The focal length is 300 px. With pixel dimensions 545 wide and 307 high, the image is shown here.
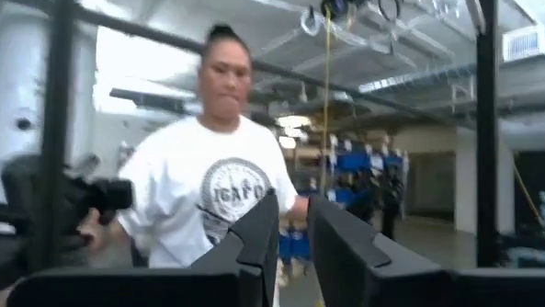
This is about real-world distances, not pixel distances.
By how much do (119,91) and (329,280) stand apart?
17.083 feet

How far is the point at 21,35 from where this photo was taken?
2348 mm

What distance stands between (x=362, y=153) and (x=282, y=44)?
1.81 meters

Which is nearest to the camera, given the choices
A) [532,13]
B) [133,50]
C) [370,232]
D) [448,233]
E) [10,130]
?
[370,232]

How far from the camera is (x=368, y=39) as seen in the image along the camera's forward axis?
372.7 centimetres

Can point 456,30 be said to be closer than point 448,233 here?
Yes

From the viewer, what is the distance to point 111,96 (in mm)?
4483

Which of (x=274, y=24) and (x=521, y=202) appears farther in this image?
(x=521, y=202)

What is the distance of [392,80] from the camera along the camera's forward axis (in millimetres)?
4539

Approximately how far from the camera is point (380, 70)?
447.1 cm

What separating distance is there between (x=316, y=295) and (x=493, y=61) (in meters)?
3.05

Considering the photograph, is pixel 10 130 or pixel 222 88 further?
pixel 10 130

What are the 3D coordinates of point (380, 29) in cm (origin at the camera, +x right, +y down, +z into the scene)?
(127.7, -145.6, 352.9)

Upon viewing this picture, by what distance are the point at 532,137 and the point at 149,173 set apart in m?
5.58

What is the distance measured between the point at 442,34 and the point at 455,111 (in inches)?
71.38

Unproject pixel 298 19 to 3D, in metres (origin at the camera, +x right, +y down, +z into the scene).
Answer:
(0.296, -1.542, 3.443)

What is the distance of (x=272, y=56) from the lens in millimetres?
4179

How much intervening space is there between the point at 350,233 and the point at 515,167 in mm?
5640

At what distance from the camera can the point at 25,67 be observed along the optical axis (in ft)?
7.70

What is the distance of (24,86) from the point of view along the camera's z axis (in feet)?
7.67

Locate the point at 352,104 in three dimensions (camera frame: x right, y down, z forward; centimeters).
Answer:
(136.6, -84.1, 512.7)

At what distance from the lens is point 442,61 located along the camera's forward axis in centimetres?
411.6

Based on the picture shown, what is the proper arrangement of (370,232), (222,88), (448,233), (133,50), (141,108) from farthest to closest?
(448,233), (141,108), (133,50), (222,88), (370,232)
